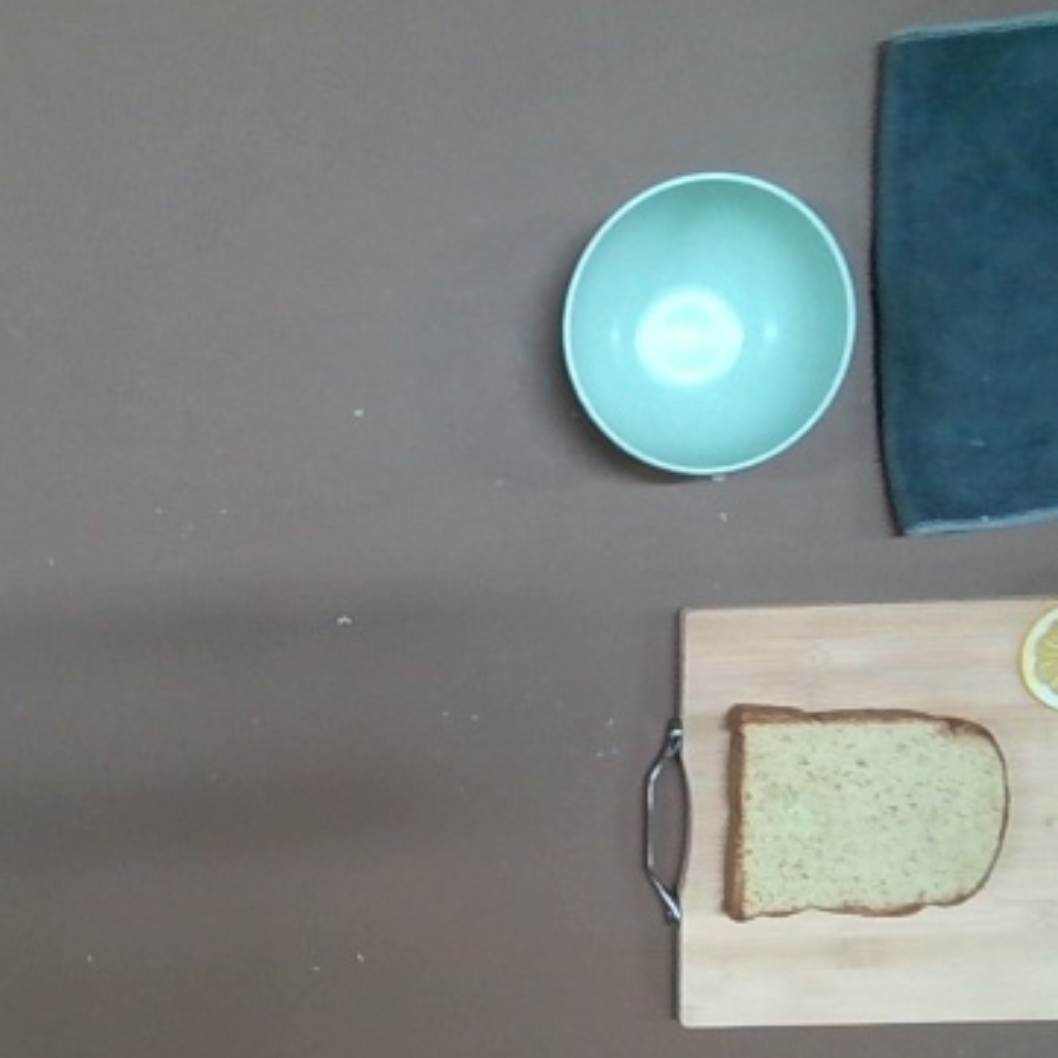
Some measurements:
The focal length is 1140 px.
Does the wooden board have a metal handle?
Yes, it does.
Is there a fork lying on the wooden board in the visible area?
No, there is not.
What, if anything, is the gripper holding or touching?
Nothing visible; no gripper is in view.
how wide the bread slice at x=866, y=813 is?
150mm
